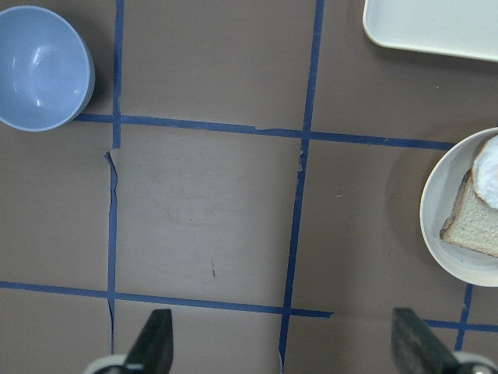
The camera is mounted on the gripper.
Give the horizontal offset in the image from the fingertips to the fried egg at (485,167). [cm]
26.5 right
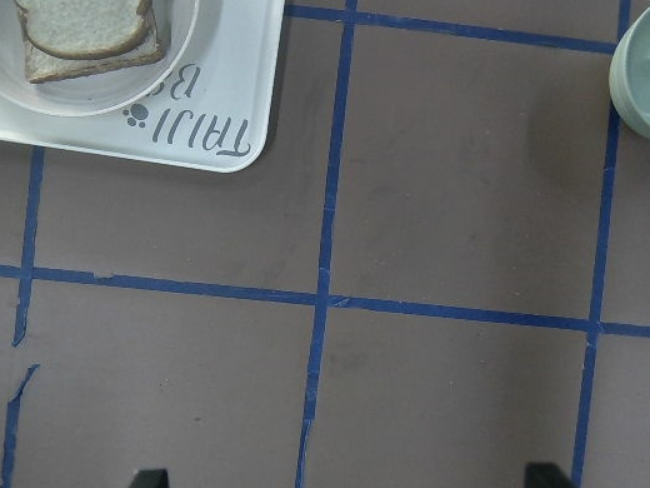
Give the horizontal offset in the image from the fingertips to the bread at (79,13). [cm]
17.9 left
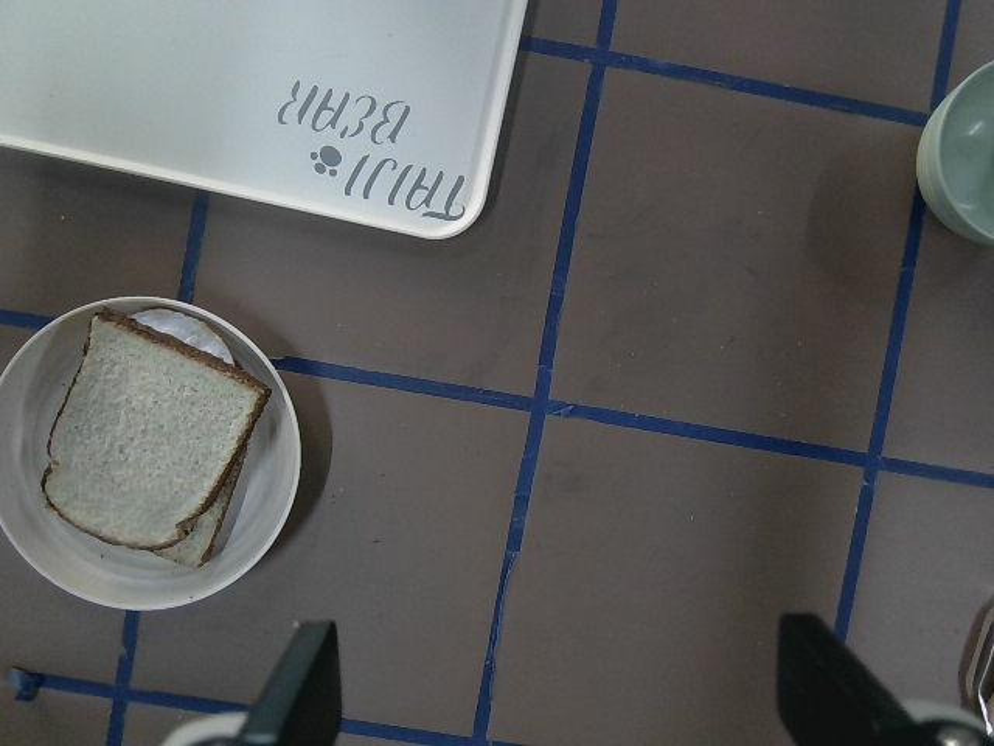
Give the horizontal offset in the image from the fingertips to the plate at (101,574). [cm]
27.5 left
